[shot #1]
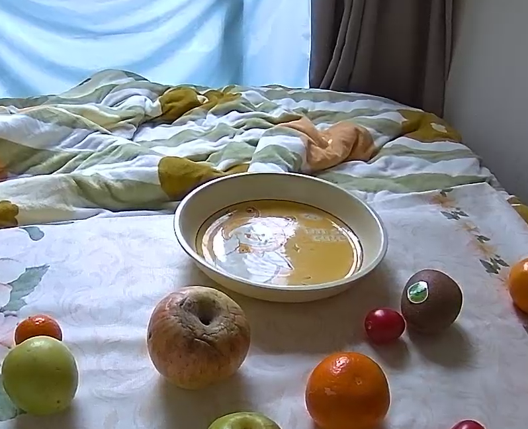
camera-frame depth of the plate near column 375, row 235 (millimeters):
459
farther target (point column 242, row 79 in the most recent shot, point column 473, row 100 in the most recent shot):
point column 242, row 79 in the most recent shot
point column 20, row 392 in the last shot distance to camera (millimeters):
273
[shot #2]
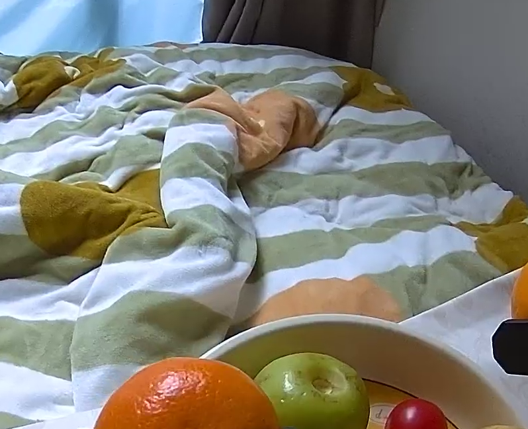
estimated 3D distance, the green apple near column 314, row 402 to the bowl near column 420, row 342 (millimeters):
81
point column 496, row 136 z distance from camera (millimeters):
964
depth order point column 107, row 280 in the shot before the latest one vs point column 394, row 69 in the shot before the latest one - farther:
point column 394, row 69 in the shot before the latest one
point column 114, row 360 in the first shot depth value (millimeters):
342
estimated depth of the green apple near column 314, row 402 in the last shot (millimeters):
172
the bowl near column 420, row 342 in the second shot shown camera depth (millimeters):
227
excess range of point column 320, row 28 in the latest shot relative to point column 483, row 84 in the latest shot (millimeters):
331
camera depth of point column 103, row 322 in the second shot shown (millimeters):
398
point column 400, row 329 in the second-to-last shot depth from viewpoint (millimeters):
376
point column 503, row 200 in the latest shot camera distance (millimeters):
721
